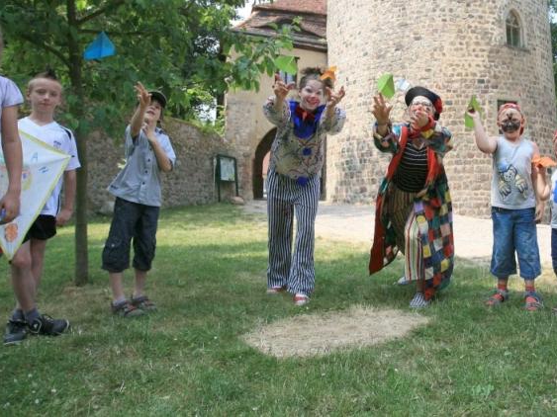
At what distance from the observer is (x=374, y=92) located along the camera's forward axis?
58.4 feet

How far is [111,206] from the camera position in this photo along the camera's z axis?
47.7 feet

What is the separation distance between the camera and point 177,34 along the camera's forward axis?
488 centimetres

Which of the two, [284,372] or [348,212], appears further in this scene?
[348,212]

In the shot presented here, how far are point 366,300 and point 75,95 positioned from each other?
10.1 feet

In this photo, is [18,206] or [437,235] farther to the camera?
[437,235]

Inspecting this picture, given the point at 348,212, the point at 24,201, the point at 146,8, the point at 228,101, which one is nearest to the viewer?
the point at 24,201

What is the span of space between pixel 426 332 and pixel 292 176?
5.74 ft

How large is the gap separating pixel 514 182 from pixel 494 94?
1413cm

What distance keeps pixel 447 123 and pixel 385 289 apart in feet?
43.8

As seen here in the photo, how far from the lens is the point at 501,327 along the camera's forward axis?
11.6ft

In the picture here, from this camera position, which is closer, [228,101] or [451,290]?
[451,290]

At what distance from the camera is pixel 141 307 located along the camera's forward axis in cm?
406

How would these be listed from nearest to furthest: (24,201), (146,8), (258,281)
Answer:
(24,201) → (146,8) → (258,281)

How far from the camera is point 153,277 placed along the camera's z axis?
5737 millimetres

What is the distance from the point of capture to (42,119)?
3734 mm

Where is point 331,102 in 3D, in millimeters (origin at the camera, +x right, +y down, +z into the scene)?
(415, -833, 4248)

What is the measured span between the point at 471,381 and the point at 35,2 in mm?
4361

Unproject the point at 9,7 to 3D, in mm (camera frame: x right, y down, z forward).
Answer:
(-2157, -1615, 4192)

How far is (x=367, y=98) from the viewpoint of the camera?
17836 mm

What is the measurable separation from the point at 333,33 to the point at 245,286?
1616cm

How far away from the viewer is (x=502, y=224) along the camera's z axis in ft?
14.5

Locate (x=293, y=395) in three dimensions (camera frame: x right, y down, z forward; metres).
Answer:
(0.07, 0.85, 2.45)
